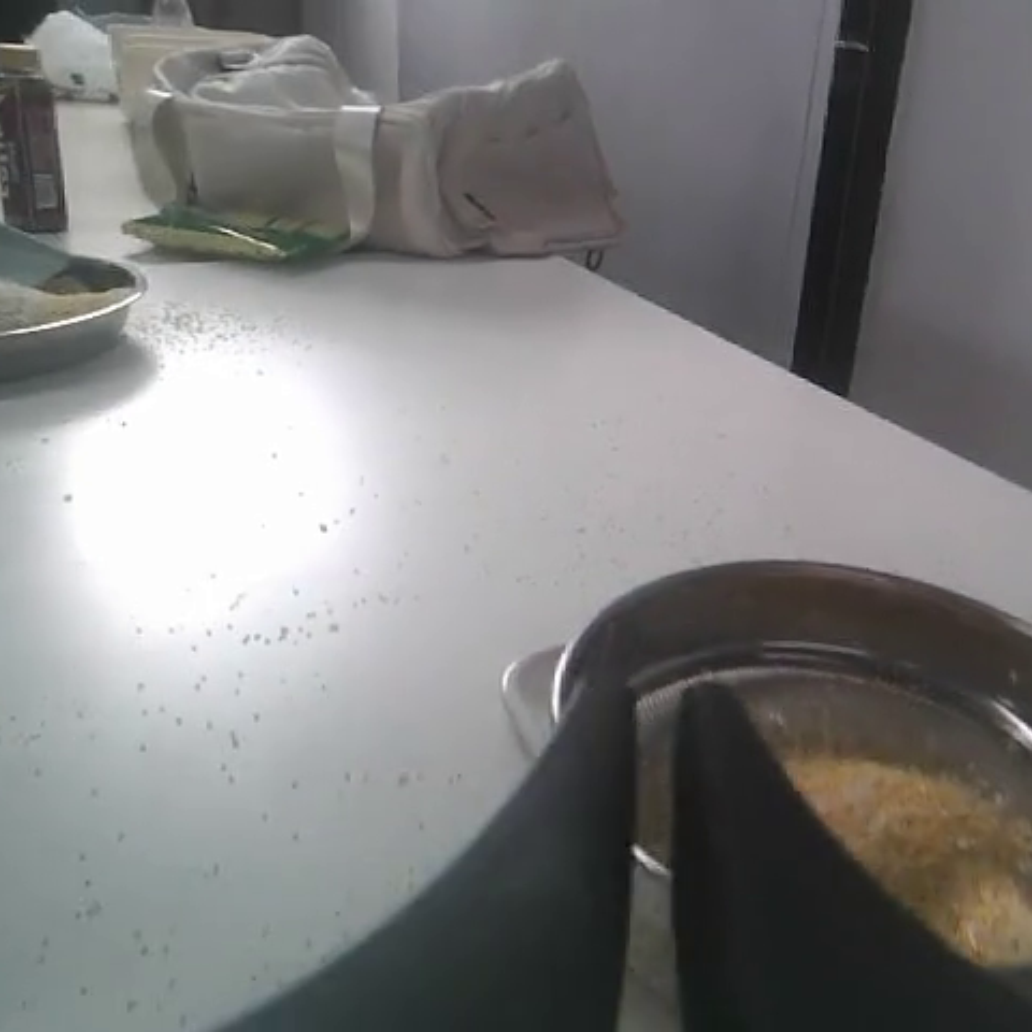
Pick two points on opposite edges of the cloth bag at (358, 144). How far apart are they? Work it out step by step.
Physical size ≈ 49.5 cm
Edge pixels: (154, 124), (608, 170)
Size in pixels = √((608 − 154)² + (170 − 124)²) = 456 px
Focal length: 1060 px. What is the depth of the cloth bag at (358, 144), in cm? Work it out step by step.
Depth = focal length × physical size ÷ size in pixels = 1060 × 49.5 ÷ 456 = 115.1 cm
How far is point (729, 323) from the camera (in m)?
1.604
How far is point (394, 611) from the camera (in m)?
0.513
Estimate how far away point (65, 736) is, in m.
0.422
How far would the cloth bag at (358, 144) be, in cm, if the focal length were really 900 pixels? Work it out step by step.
Depth = focal length × physical size ÷ size in pixels = 900 × 49.5 ÷ 456 = 97.7 cm
